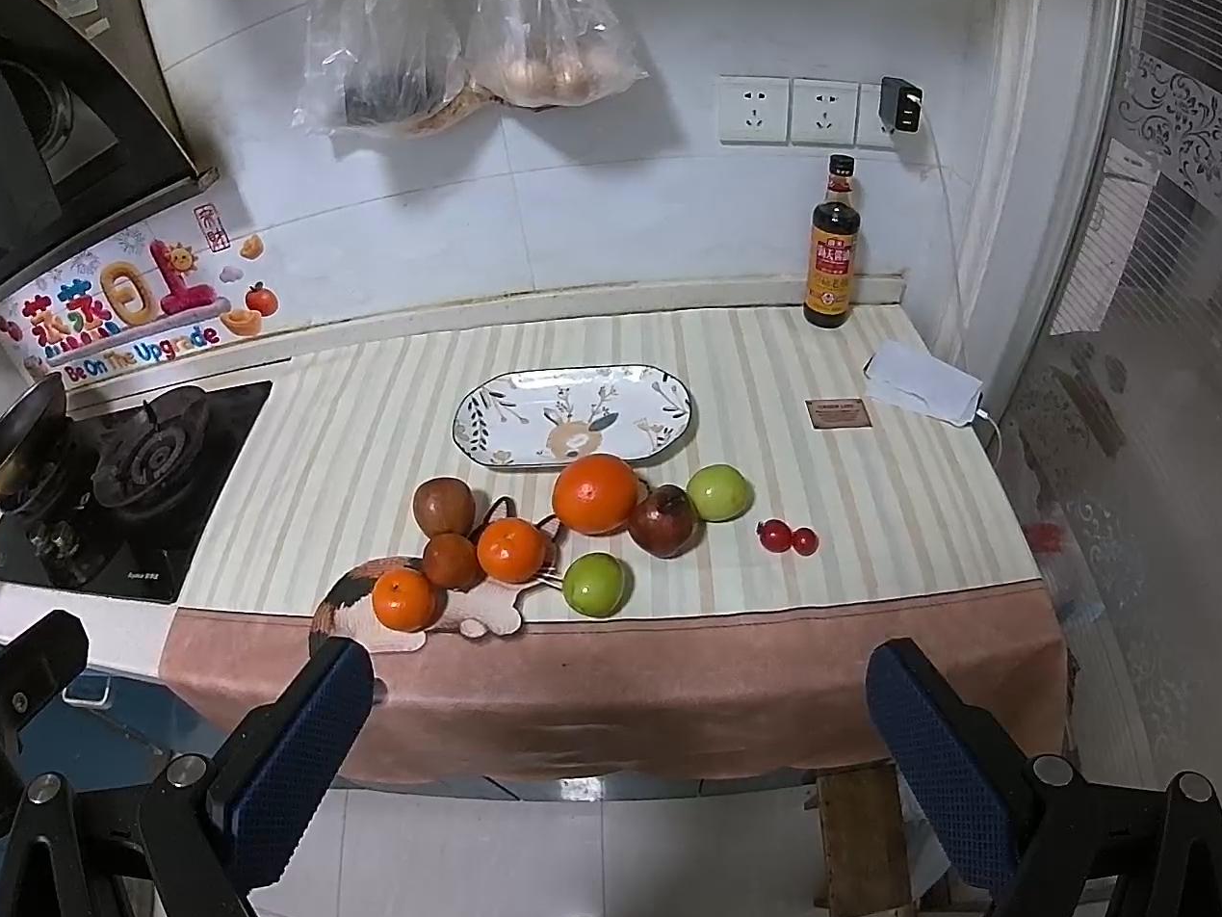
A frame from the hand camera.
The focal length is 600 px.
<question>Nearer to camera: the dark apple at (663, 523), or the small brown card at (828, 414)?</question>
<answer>dark apple</answer>
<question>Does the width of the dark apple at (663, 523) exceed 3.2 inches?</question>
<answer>no</answer>
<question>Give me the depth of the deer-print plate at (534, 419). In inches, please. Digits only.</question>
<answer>27.6</answer>
